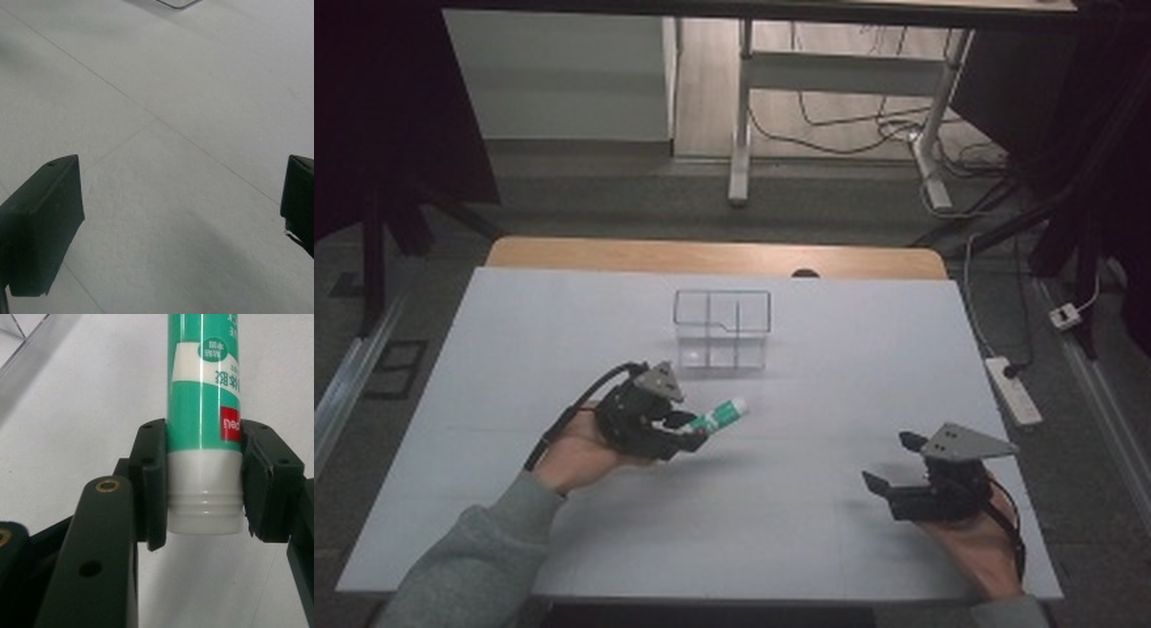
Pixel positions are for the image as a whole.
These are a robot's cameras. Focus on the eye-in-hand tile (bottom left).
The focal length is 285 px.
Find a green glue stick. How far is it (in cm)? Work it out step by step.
Position in the image: (204, 412)
Endpoints: (167, 424), (240, 424)
Size in pixels = 240 − 167 = 73 px
True size ≈ 2.4 cm
Depth = focal length × true size / size in pixels = 285 × 2.4 / 73 = 9.4 cm
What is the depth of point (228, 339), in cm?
9.0
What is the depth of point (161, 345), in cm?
20.2
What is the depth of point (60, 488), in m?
0.163
